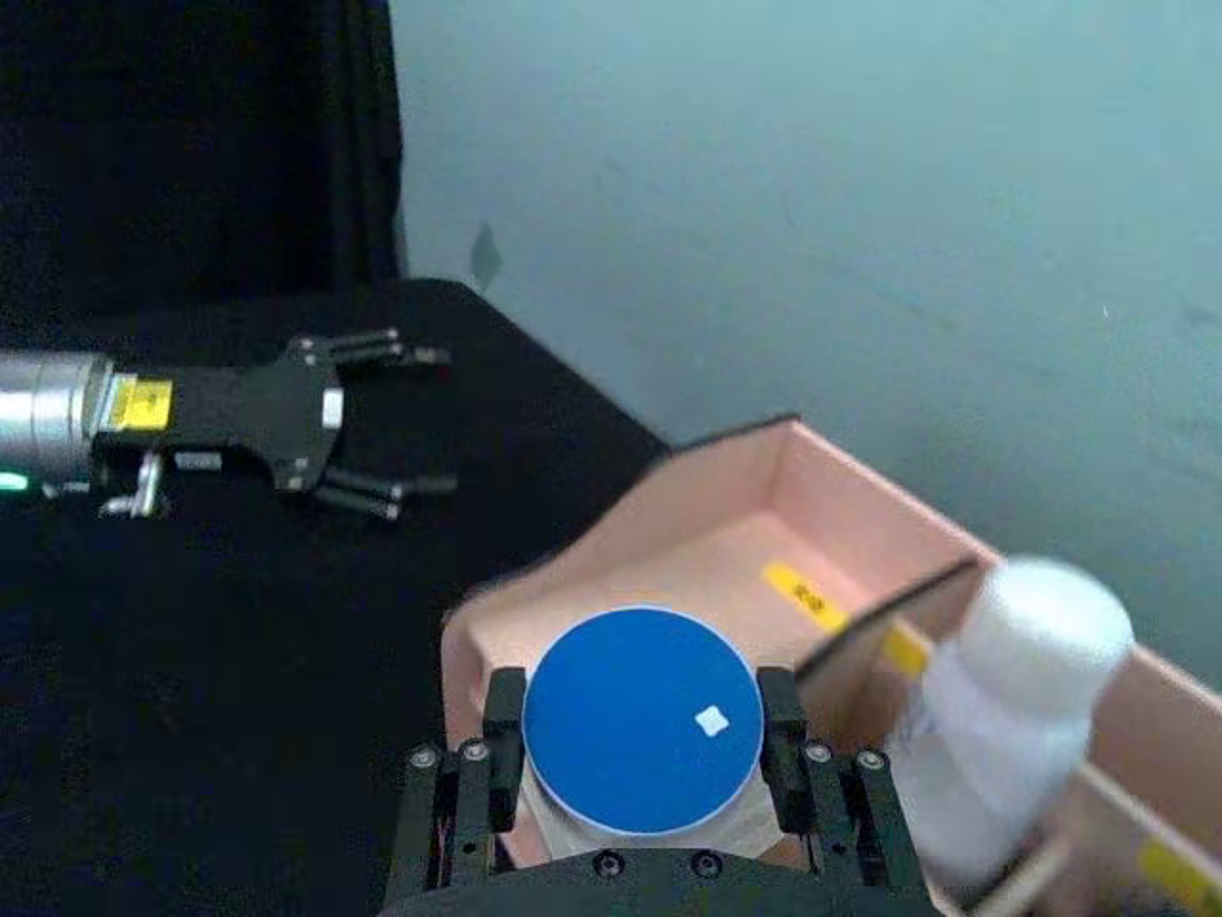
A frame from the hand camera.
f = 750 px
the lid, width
0.047 m
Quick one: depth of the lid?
0.148 m
